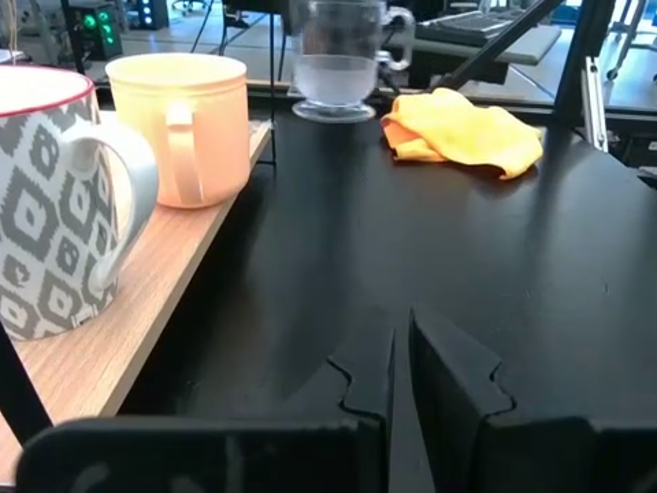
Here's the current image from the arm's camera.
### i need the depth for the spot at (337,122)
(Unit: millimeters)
~670 mm.

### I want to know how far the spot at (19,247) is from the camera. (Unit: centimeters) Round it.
~16 cm.

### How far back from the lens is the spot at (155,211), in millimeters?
~284 mm.

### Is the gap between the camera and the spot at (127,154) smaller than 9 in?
Yes.

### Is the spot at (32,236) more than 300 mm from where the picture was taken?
No.

